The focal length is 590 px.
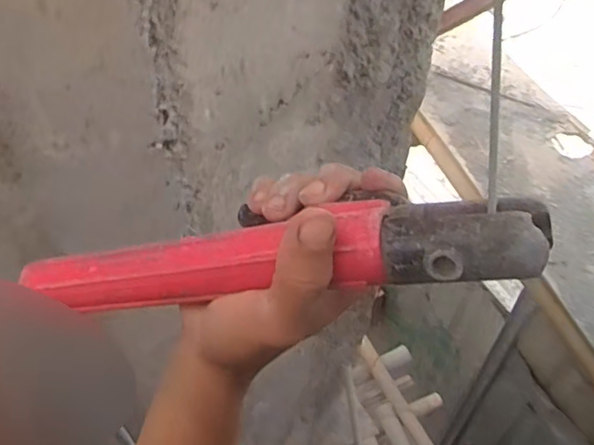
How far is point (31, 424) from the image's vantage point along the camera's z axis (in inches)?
28.66

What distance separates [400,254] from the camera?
236 millimetres

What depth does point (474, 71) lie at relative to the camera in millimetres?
1682

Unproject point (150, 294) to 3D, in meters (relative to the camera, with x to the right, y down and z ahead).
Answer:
(-0.074, 0.036, 0.296)

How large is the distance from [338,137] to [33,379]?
22.09 inches

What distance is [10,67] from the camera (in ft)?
1.725

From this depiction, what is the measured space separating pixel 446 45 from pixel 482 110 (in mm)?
354

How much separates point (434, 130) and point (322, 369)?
28.79 inches

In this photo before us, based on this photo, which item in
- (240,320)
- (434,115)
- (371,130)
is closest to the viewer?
(240,320)

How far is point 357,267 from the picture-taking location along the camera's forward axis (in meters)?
0.246

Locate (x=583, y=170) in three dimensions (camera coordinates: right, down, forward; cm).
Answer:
(71.0, -12.9, 146.1)

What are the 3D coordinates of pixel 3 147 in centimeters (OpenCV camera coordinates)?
(-28.7, -7.3, 58.0)

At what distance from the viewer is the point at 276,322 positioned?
246 millimetres

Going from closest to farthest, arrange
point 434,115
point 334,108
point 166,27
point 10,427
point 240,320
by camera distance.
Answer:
point 240,320 → point 166,27 → point 10,427 → point 334,108 → point 434,115

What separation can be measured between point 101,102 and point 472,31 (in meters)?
1.428

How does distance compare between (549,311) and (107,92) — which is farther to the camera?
(549,311)

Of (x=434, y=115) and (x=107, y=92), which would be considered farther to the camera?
(x=434, y=115)

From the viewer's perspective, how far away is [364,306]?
1.628m

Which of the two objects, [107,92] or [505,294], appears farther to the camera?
[505,294]

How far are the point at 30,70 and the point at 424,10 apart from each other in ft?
2.004

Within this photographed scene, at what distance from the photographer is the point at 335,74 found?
853 millimetres

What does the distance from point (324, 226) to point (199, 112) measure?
47.7 centimetres

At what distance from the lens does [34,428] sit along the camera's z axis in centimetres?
73.0
